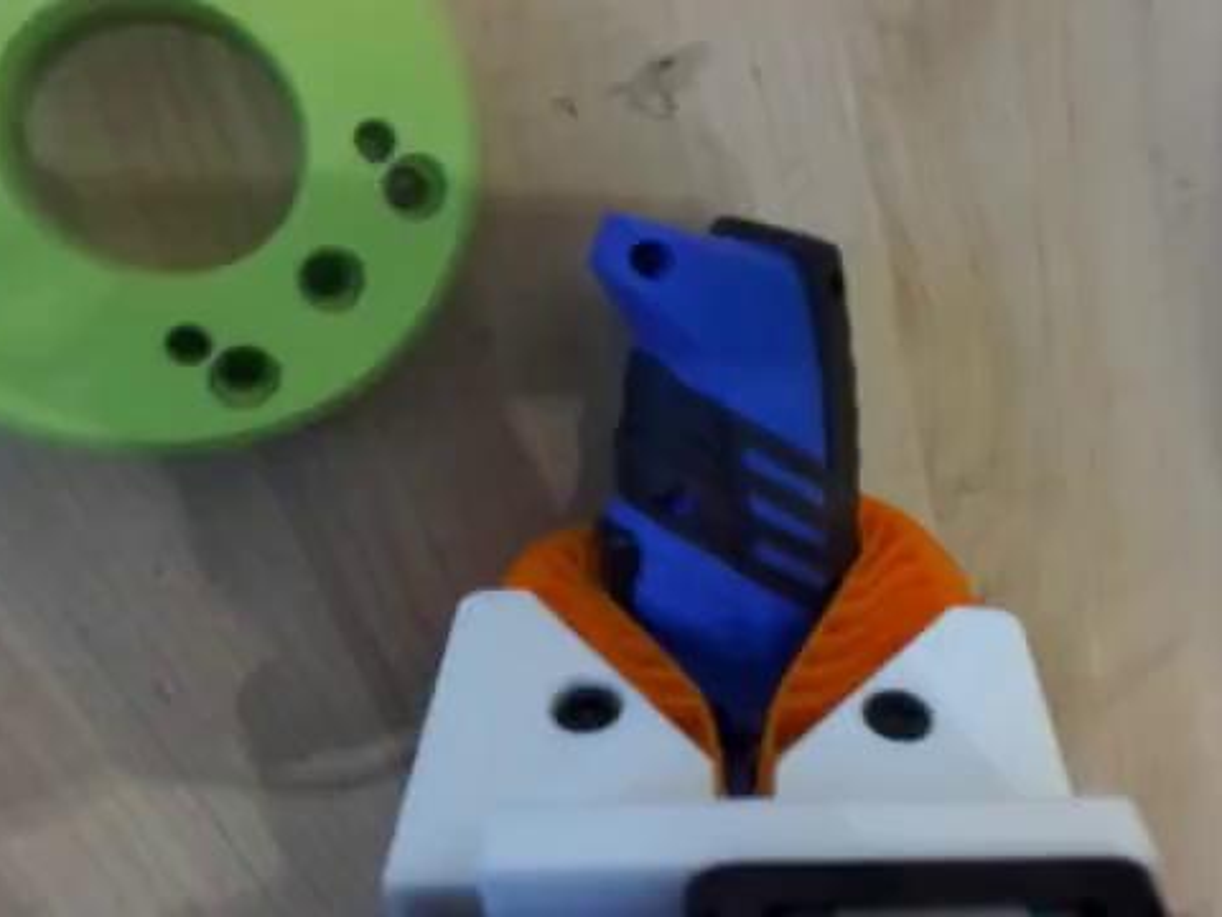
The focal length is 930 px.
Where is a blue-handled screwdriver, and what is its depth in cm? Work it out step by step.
Position in the image: (726, 436)
Edge pixels: (610, 506), (856, 498)
Span in the image = √((856 − 610)² + (506 − 498)²) = 246 px
True span ≈ 4.4 cm
Depth = focal length × true span ÷ span in the image = 930 × 4.4 ÷ 246 = 16.6 cm
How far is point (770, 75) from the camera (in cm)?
19.0
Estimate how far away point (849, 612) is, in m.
0.158
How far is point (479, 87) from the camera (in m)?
0.164
